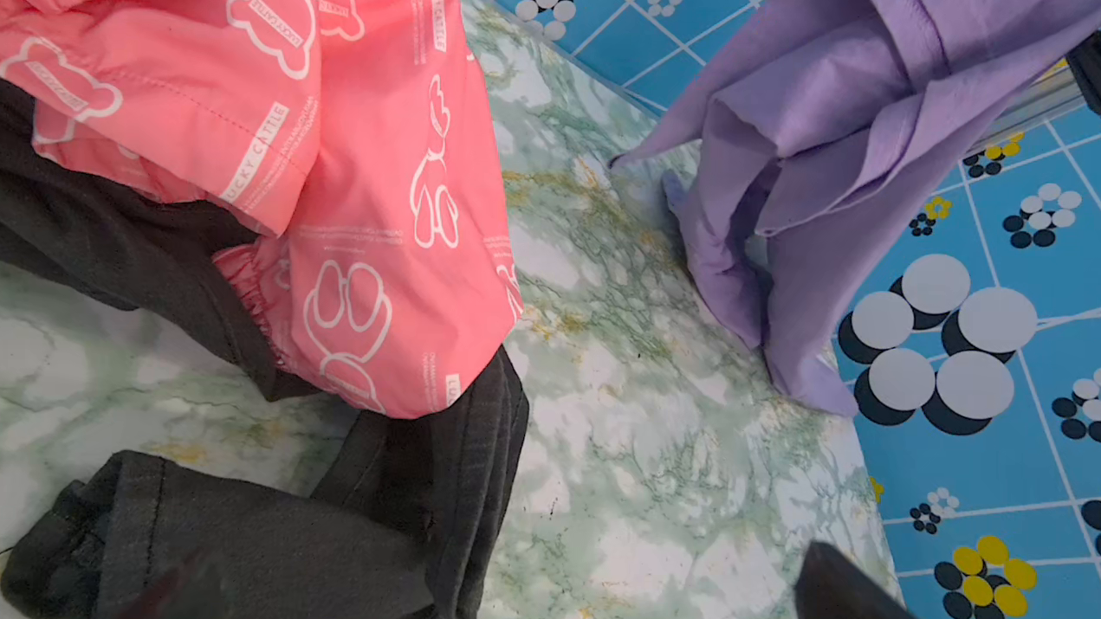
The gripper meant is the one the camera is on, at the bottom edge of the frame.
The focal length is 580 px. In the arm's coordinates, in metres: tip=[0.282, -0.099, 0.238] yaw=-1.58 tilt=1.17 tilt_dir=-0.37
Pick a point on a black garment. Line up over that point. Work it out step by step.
Black garment: pixel (327, 560)
Going straight down, the gripper lands at: (149, 615)
Offset right in the image ≈ 0.049 m
Offset up in the image ≈ 0.017 m
Image right, in the arm's axes = (cos(yaw), sin(yaw)) = (cos(-1.58), sin(-1.58)) = (-0.009, -1.000)
Image up, in the arm's axes = (-sin(yaw), cos(yaw)) = (1.000, -0.009)
Move = offset right × image right + offset up × image up = 0.049 × (-0.009, -1.000) + 0.017 × (1.000, -0.009) = (0.017, -0.049) m
New position = tip + move = (0.282, -0.099) + (0.017, -0.049) = (0.299, -0.148) m
Length of the move = √(0.017² + (-0.049)²) = 0.052 m
Lined up to begin with (within 0.02 m)? 0.052 ≥ 0.02, so no
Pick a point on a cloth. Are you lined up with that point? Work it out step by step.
Cloth: pixel (846, 98)
Going straight down, the gripper lands at: (149, 615)
Offset right in the image ≈ 0.286 m
Offset up in the image ≈ 0.275 m
Image right, in the arm's axes = (cos(yaw), sin(yaw)) = (cos(-1.58), sin(-1.58)) = (-0.009, -1.000)
Image up, in the arm's axes = (-sin(yaw), cos(yaw)) = (1.000, -0.009)
Move = offset right × image right + offset up × image up = 0.286 × (-0.009, -1.000) + 0.275 × (1.000, -0.009) = (0.272, -0.288) m
New position = tip + move = (0.282, -0.099) + (0.272, -0.288) = (0.554, -0.387) m
Length of the move = √(0.272² + (-0.288)²) = 0.396 m
Lined up (within 0.02 m)? 0.396 ≥ 0.02, so no
